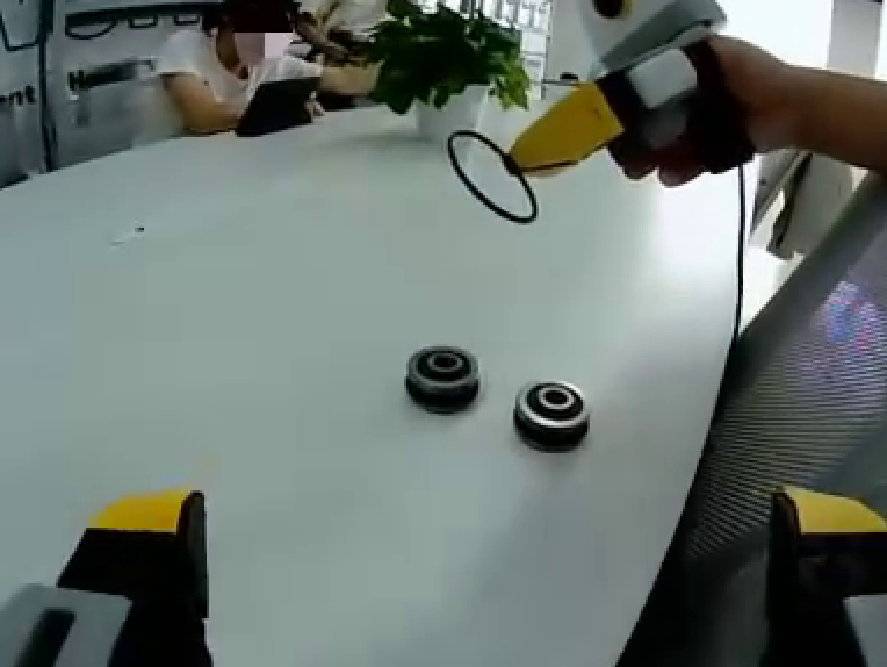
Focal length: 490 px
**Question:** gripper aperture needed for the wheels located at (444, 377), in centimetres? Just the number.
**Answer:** 4.2

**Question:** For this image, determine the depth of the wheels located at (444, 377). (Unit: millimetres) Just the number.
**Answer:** 273

